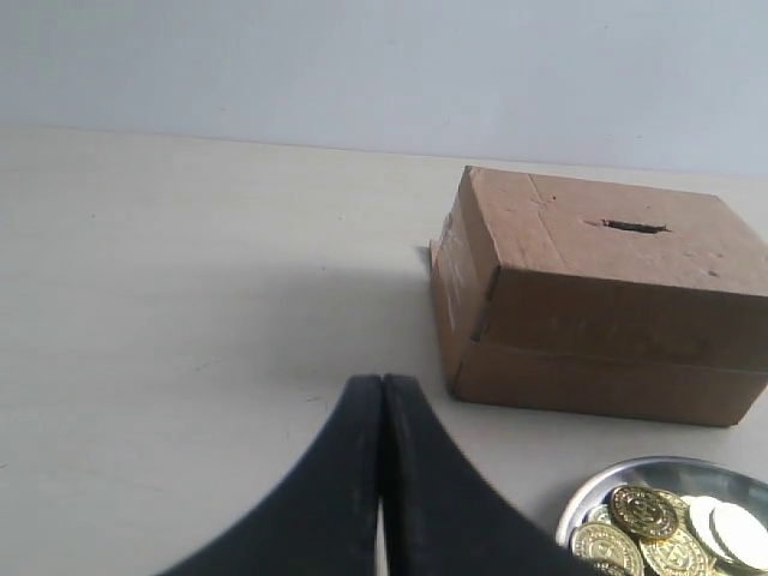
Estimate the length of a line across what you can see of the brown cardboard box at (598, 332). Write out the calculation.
Actual span ≈ 16.3 cm
Endpoints: (589, 412), (615, 184)
Apparent span = √((615 - 589)² + (412 - 184)²) = 229 px
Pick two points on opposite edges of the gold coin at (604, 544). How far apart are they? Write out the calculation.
Actual span ≈ 3.5 cm
Endpoints: (572, 533), (640, 557)
Apparent span = √((640 - 572)² + (557 - 533)²) = 72 px
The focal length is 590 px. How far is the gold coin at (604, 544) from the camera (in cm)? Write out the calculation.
Depth = focal length · actual span / apparent span = 590 · 3.5 / 72 = 28.7 cm
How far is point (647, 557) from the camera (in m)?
0.290
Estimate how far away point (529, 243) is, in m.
0.342
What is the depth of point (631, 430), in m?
0.378
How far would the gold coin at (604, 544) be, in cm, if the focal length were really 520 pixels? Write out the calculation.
Depth = focal length · actual span / apparent span = 520 · 3.5 / 72 = 25.3 cm
